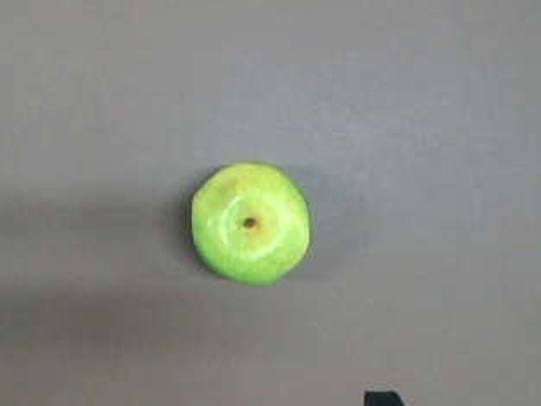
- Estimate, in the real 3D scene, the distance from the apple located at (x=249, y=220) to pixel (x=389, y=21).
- About 187 mm.
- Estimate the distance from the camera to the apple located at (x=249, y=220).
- About 423 mm.
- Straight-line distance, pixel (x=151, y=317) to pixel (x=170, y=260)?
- About 43 mm.
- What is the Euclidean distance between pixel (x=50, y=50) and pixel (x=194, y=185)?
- About 143 mm.
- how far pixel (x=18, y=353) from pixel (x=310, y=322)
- About 211 mm.
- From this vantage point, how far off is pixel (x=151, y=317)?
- About 481 mm.
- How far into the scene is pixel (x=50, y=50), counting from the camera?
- About 468 mm.
